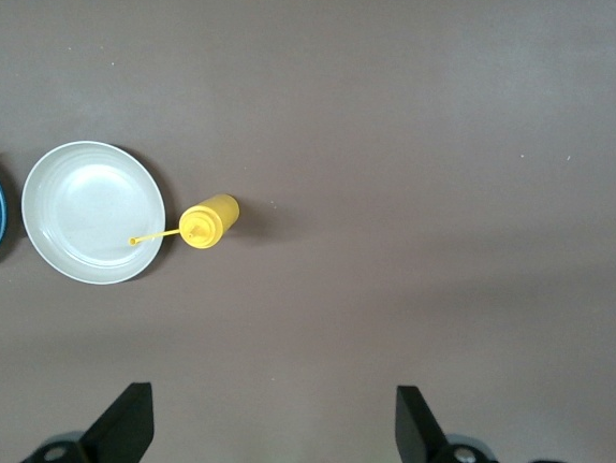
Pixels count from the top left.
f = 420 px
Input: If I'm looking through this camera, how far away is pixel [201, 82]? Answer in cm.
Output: 55.9 centimetres
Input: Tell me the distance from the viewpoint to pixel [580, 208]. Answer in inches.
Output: 23.2 inches
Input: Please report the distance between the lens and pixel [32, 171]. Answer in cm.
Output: 55.5 centimetres
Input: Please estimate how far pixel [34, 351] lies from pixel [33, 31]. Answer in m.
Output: 0.463 metres
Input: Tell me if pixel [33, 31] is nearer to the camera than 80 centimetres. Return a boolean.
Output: True
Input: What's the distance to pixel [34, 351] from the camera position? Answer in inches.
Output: 24.9 inches
